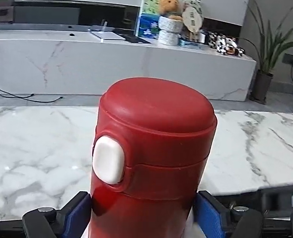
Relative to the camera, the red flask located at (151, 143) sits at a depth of 11.4 centimeters.
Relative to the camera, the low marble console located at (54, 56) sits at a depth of 139.5 centimeters.
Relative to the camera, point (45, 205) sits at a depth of 28.8 centimeters.
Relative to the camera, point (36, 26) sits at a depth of 151.7 centimeters.
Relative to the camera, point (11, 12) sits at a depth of 142.1 centimeters.
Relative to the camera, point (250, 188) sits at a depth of 37.9 centimeters.
